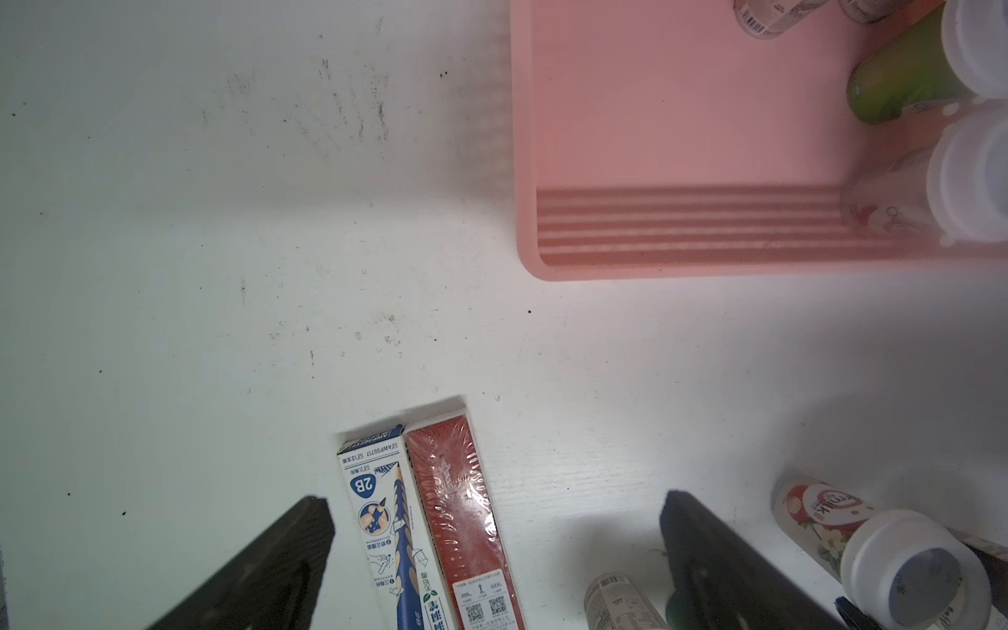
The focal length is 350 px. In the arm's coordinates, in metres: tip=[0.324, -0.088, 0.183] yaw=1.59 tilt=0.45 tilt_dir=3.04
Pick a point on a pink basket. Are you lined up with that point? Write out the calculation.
Pink basket: pixel (691, 138)
Going straight down, the gripper lands at: (485, 376)
Offset right in the image ~ 0.157 m
Offset up in the image ~ 0.169 m
Image right, in the arm's axes = (cos(yaw), sin(yaw)) = (cos(1.59), sin(1.59)) = (-0.019, 1.000)
Image up, in the arm's axes = (-sin(yaw), cos(yaw)) = (-1.000, -0.019)
Move = offset right * image right + offset up * image up = 0.157 * (-0.019, 1.000) + 0.169 * (-1.000, -0.019) = (-0.172, 0.154) m
Goal = tip + move = (0.324, -0.088) + (-0.172, 0.154) = (0.152, 0.066) m
Length of the move = sqrt((-0.172)**2 + 0.154**2) = 0.231 m
Lined up (within 0.02 m)? 0.231 >= 0.02, so no
